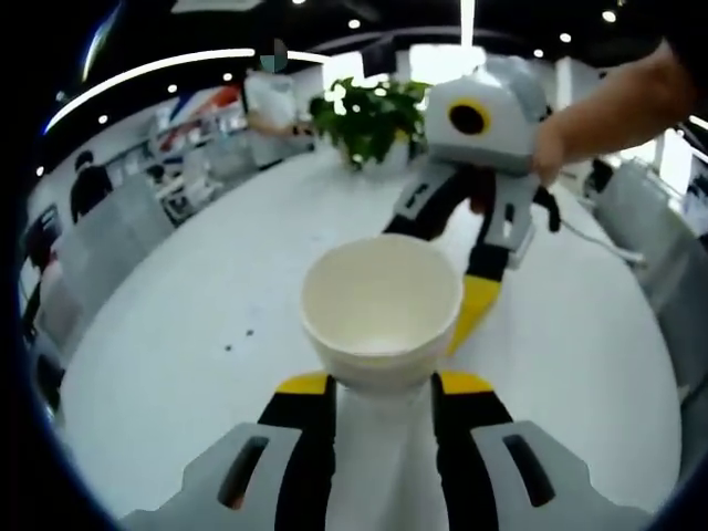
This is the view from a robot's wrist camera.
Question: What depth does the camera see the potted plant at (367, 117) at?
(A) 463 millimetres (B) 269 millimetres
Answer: A

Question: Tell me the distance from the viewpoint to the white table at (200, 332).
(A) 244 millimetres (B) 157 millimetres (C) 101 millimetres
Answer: A

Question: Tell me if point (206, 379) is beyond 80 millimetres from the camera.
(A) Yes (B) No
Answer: A

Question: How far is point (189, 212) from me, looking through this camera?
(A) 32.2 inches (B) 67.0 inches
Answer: B

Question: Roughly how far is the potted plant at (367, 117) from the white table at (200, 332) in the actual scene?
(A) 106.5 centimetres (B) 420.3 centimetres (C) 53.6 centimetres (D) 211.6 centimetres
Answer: C

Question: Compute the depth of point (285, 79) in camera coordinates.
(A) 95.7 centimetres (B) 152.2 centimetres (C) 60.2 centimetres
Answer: A

